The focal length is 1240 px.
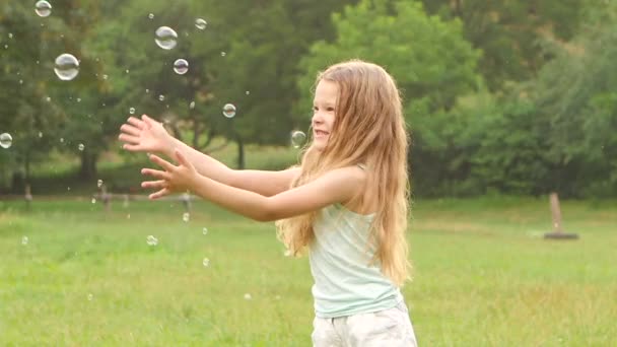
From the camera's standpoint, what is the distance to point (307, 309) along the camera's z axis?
33.4 feet

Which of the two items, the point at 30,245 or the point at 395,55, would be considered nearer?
the point at 30,245

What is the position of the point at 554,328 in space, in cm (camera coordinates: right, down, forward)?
(176, 111, 886)

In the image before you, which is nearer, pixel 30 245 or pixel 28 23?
pixel 30 245

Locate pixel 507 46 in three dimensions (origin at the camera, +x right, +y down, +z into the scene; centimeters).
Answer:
(896, -572, 5569)

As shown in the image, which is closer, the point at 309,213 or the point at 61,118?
the point at 309,213

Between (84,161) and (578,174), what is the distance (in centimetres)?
2750

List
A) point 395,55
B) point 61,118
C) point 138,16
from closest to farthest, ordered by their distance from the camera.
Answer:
point 61,118
point 395,55
point 138,16

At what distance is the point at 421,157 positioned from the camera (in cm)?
5266

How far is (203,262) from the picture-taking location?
15688mm

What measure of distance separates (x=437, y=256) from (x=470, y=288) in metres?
7.05

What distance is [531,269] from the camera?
1606 cm

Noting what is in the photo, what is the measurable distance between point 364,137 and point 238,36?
4967cm

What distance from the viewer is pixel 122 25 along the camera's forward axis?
63.3 m

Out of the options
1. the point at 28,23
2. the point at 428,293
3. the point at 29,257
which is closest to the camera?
the point at 428,293

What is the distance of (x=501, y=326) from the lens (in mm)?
8930

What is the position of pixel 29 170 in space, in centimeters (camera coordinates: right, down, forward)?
(-1353, -12, 6022)

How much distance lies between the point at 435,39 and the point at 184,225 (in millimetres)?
15531

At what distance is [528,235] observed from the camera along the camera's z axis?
31938 millimetres

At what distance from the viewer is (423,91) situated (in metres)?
49.0

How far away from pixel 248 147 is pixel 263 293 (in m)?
53.3

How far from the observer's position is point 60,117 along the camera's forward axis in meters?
37.1

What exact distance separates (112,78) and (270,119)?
8.51 m
